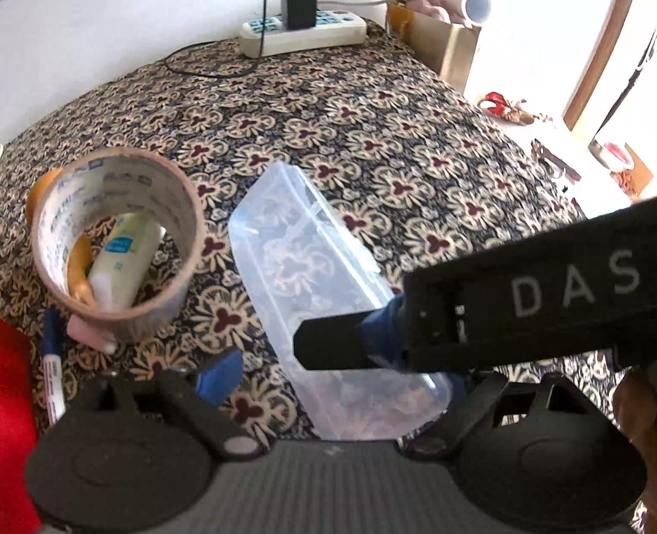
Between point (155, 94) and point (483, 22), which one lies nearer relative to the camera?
point (155, 94)

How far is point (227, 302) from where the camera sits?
16.8cm

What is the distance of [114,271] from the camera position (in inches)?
5.99

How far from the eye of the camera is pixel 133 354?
0.149 metres

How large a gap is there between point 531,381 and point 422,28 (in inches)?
17.03

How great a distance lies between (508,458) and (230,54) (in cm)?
47.7

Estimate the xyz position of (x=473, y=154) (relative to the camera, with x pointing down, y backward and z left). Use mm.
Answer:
(-98, -241, -124)

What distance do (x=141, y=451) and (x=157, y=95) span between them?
377 mm

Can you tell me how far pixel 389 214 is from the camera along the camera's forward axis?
20.2 cm

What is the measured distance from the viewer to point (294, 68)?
12.28 inches

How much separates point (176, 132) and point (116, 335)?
200mm

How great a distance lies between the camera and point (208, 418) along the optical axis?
6.7cm

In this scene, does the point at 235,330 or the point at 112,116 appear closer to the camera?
the point at 235,330

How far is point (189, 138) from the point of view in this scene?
246 millimetres

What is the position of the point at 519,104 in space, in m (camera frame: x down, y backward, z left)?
(-0.320, -0.478, -0.368)

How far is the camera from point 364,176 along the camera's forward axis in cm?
21.9

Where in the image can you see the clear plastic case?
[321,298]

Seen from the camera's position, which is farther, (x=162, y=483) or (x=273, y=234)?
(x=273, y=234)
